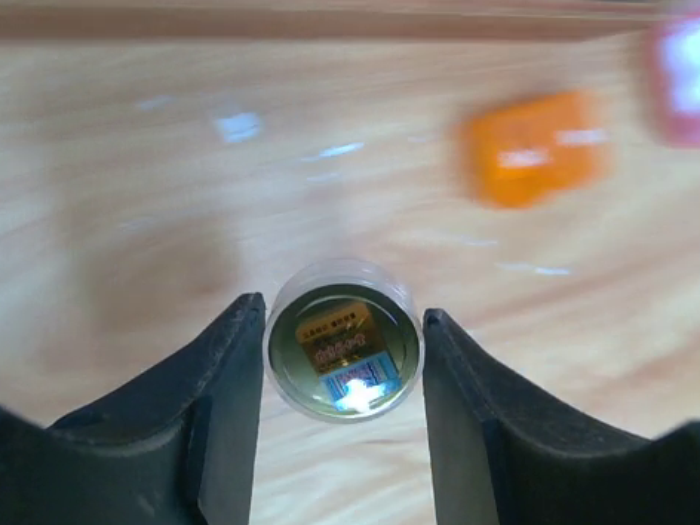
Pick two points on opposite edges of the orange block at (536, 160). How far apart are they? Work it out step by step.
Real size ≈ 4.2 cm
Edges: (524, 100), (544, 197)
Apparent size = √((544 − 524)² + (197 − 100)²) = 99 px
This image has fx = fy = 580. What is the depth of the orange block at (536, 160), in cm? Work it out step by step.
Depth = focal length × real size / apparent size = 580 × 4.2 / 99 = 24.6 cm
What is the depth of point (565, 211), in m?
0.28
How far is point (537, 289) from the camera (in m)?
0.28
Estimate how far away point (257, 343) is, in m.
0.13
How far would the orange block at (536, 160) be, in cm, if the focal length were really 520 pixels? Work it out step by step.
Depth = focal length × real size / apparent size = 520 × 4.2 / 99 = 22.1 cm
